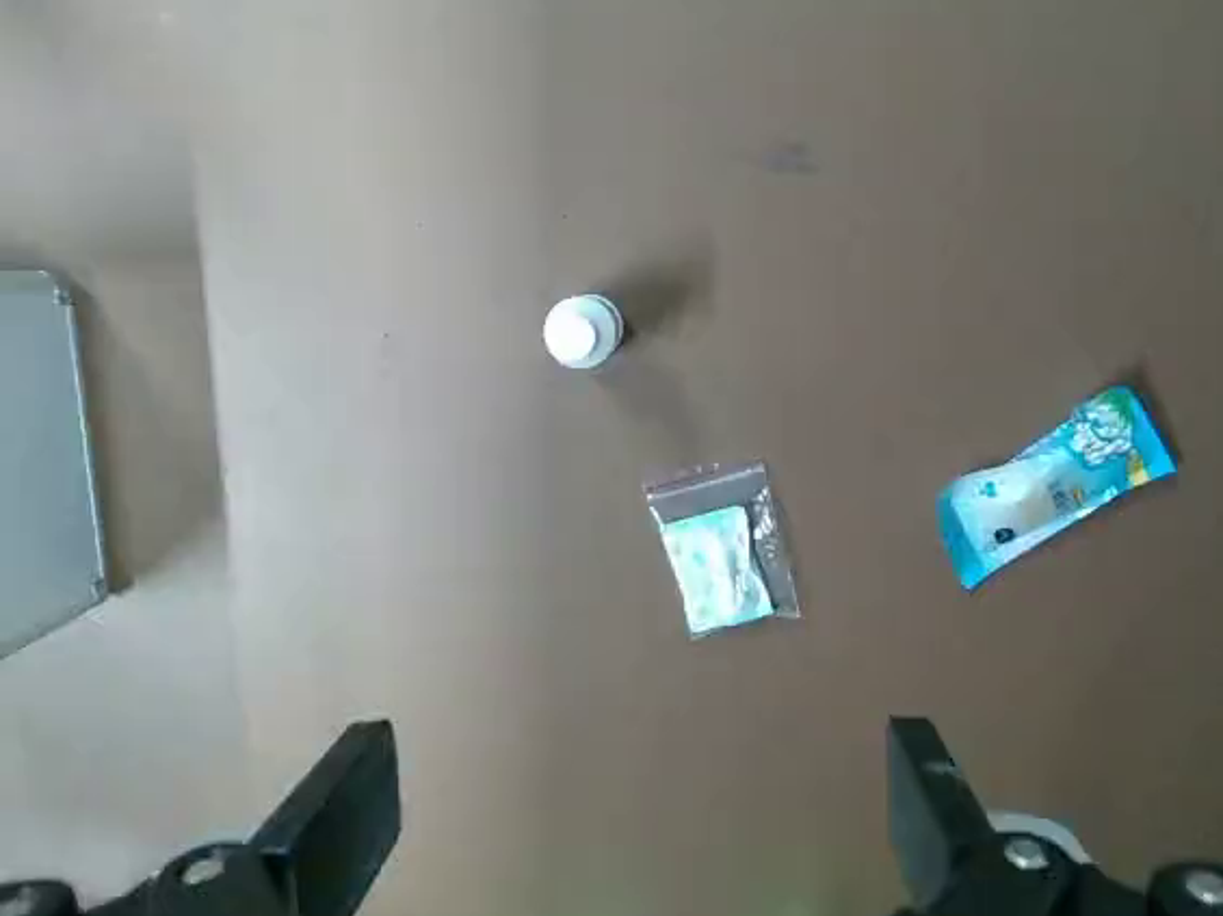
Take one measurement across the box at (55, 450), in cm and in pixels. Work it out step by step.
True size: about 24.8 cm
Opposite edges: (55, 271), (55, 629)
Size in pixels = 629 - 271 = 358 px
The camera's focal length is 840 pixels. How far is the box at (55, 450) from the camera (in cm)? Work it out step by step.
Depth = focal length * true size / size in pixels = 840 * 24.8 / 358 = 58.2 cm
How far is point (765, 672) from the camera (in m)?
0.644
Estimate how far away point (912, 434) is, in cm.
60.7
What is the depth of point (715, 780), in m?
0.662
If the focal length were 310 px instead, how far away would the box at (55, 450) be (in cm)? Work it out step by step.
Depth = focal length * true size / size in pixels = 310 * 24.8 / 358 = 21.5 cm
